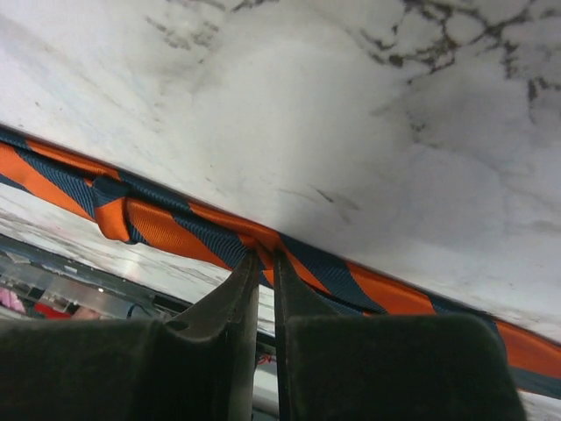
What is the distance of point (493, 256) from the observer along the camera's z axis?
0.101m

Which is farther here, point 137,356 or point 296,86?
point 296,86

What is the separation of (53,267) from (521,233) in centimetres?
46.4

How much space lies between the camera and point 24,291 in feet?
2.920

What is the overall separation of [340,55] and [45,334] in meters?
0.059

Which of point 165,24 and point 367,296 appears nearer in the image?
point 165,24

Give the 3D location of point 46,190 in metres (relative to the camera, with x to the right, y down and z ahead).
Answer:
(-0.108, -0.010, 0.156)

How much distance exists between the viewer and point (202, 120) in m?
0.089

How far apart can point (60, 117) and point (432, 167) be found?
11.1 centimetres

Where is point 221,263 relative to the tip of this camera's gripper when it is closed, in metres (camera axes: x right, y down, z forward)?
(-0.024, 0.005, 0.019)

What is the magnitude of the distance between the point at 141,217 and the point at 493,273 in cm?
13.3

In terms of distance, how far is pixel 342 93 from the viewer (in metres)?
0.068

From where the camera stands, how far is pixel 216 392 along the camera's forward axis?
59 mm

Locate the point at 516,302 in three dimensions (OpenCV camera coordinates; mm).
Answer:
(83, 32, 121)

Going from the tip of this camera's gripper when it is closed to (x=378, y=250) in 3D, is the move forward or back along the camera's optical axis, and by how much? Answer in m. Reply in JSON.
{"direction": "back", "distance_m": 0.029}

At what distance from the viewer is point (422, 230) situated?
0.330 feet

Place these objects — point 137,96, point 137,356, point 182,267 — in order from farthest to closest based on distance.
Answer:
point 182,267 > point 137,96 > point 137,356

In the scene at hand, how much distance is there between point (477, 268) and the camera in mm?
110

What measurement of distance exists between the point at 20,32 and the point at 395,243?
11.6cm

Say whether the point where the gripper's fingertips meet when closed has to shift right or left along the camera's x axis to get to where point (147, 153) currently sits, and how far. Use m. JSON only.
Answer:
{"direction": "left", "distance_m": 0.038}

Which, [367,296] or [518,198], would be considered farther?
[367,296]

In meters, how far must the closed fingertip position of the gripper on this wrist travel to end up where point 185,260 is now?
0.080

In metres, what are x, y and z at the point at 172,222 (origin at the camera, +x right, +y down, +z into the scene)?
(-0.046, 0.004, 0.143)

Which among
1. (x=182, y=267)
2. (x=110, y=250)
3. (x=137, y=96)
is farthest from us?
(x=110, y=250)

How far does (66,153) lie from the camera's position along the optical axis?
0.131m

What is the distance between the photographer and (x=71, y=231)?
0.235 metres

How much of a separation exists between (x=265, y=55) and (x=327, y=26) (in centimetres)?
1.4
